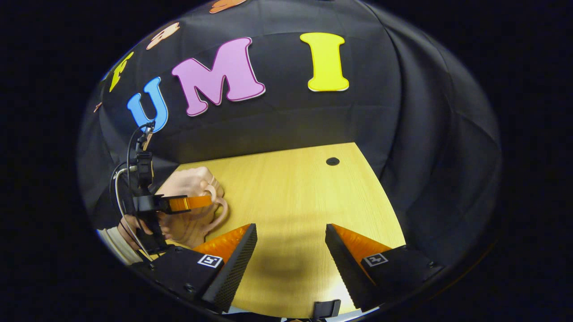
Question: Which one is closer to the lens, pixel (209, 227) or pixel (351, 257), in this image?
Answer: pixel (351, 257)

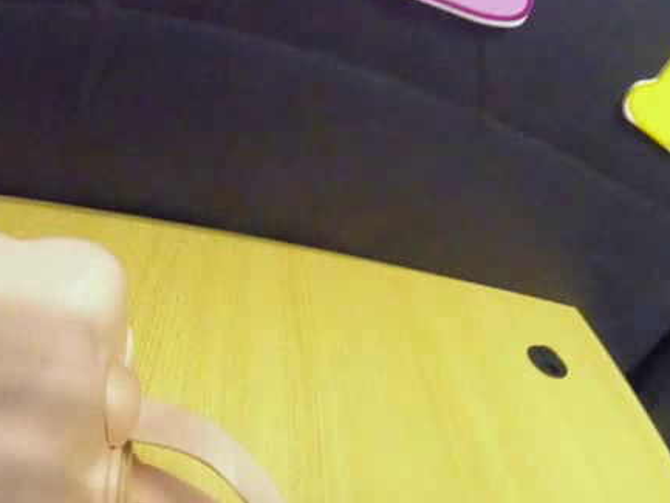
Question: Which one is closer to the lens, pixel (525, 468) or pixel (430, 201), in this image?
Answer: pixel (525, 468)

